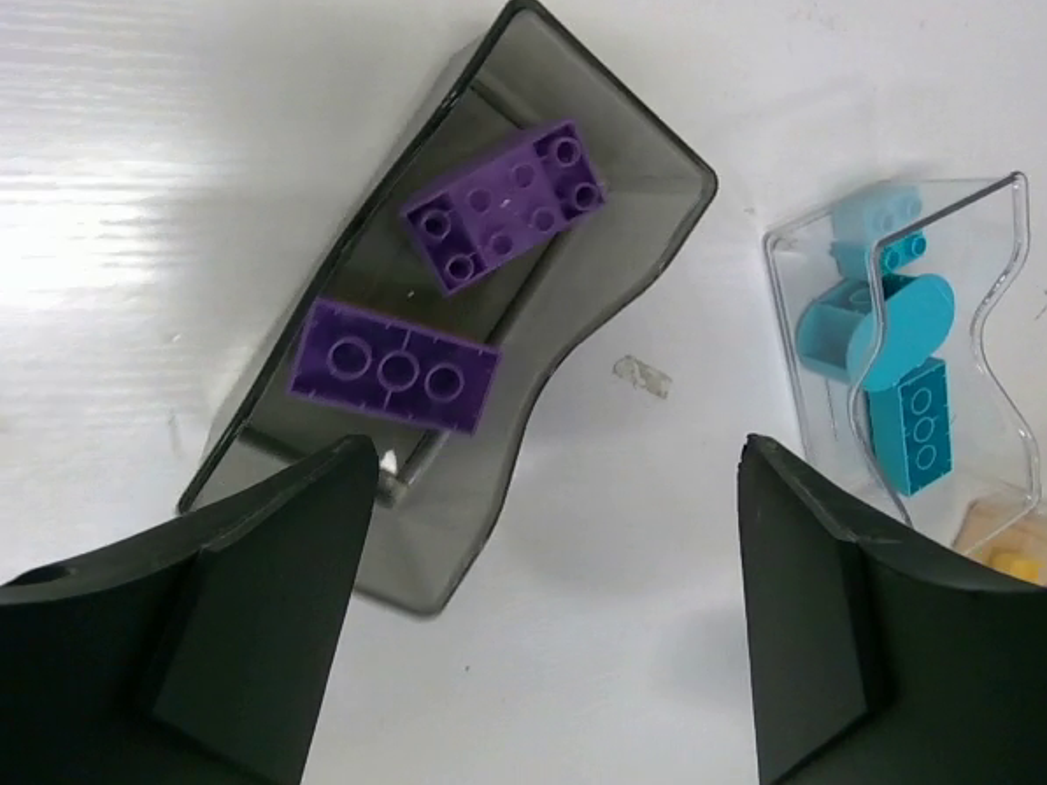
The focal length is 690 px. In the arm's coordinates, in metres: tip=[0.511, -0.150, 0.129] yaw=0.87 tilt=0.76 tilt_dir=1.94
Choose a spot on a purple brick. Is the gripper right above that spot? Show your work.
Purple brick: at (372, 363)
Spot straight below the gripper: (434, 372)
Offset right in the picture: about -0.019 m
Offset up in the picture: about 0.004 m
Picture right, in the arm's axes = (cos(yaw), sin(yaw)) = (cos(0.87), sin(0.87)) = (0.645, 0.764)
Picture up, in the arm's axes = (-sin(yaw), cos(yaw)) = (-0.764, 0.645)
Move = offset right * picture right + offset up * picture up = -0.019 * (0.645, 0.764) + 0.004 * (-0.764, 0.645) = (-0.015, -0.012) m
New position = tip + move = (0.511, -0.150) + (-0.015, -0.012) = (0.496, -0.162) m
Distance to move = sqrt((-0.015)^2 + (-0.012)^2) = 0.019 m
Lined up (within 0.02 m)? 0.019 < 0.02, so yes
